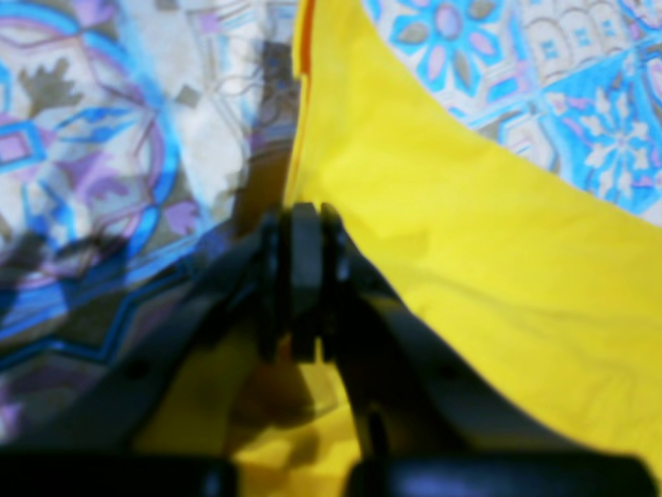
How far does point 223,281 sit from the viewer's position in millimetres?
85

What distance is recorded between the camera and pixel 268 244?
0.098 m

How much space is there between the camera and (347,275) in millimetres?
92

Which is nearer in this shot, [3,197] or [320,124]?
[3,197]

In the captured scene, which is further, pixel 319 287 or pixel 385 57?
pixel 385 57

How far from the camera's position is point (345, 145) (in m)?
0.144

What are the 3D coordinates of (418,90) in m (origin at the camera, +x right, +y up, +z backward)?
(0.035, 0.064, -0.156)

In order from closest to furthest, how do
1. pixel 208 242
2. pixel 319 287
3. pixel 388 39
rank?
1. pixel 319 287
2. pixel 208 242
3. pixel 388 39

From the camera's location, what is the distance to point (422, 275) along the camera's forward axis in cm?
15.6

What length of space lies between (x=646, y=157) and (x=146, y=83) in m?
0.273

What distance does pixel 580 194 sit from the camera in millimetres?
198

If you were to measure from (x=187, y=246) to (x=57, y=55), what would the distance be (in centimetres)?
7.0

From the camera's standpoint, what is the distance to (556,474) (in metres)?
0.041

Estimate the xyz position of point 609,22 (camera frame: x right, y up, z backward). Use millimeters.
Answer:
(162, 132, -230)

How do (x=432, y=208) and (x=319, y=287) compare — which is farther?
(x=432, y=208)

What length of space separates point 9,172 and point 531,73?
22.7cm

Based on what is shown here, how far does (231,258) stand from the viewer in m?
0.093

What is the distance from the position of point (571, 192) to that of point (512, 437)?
0.175 meters

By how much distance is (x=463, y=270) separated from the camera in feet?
0.541

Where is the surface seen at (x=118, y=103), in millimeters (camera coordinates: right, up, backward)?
(-68, 47, -115)

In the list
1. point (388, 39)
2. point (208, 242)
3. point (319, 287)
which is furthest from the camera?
point (388, 39)

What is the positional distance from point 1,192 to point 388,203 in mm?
127

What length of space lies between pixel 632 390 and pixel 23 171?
282 mm
